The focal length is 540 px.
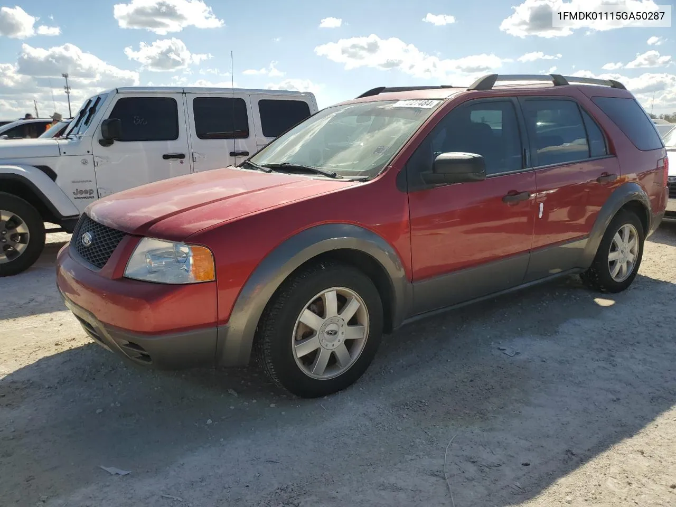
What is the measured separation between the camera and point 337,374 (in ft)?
10.3

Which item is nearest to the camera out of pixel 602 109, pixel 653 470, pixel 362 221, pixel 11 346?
pixel 653 470

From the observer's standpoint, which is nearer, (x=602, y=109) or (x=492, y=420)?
(x=492, y=420)

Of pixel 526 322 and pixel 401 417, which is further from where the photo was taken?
pixel 526 322

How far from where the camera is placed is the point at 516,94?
401 centimetres

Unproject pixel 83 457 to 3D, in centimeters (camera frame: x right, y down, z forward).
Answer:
(-122, 98, 262)

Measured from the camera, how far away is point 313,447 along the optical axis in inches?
106

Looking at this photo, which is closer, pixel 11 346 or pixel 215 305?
pixel 215 305

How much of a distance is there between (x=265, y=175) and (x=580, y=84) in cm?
292

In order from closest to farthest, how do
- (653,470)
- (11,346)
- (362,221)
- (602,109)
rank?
(653,470) → (362,221) → (11,346) → (602,109)

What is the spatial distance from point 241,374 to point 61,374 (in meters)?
1.14

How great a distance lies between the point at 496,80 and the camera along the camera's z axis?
3988mm

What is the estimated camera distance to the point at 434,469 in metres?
2.52

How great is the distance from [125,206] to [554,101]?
3.29 metres

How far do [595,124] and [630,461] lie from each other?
2.94 m

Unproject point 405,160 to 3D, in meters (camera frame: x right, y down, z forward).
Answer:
(0.41, -0.57, 3.31)

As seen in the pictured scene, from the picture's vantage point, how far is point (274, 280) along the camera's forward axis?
2795 mm

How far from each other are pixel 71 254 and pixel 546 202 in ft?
10.6

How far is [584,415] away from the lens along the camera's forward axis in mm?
2973

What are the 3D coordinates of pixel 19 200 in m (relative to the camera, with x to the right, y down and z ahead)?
(-3.44, -0.57, 5.89)

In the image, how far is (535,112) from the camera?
408cm

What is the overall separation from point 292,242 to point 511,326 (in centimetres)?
220

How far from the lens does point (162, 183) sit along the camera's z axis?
12.3 ft
